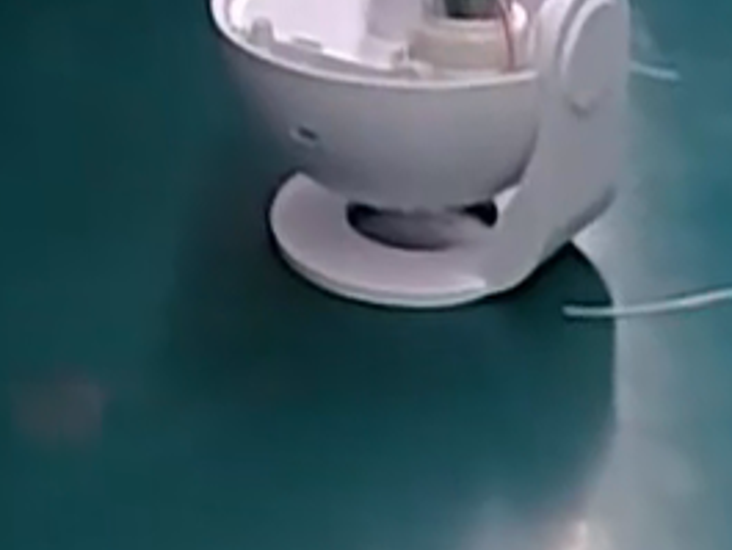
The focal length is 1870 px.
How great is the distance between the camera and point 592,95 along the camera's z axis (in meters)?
0.530

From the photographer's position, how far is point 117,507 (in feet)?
1.597

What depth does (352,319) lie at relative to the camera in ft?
1.836

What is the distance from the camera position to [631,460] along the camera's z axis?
49.3 cm

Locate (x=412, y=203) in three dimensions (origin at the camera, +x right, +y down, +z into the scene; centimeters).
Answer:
(1.4, -2.1, 56.2)

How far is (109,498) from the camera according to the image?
0.491 m

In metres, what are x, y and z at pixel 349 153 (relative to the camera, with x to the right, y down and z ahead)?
(-0.004, -0.035, 0.537)

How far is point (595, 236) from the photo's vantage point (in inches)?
22.57

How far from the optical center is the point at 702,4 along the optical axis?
68.1cm

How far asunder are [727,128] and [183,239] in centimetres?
18.8

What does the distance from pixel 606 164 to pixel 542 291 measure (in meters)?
0.043

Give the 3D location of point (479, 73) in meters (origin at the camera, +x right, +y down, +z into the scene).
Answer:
(0.031, -0.054, 0.504)

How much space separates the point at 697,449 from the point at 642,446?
1.5 centimetres

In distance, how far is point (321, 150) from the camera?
539mm

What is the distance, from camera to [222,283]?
0.567 m
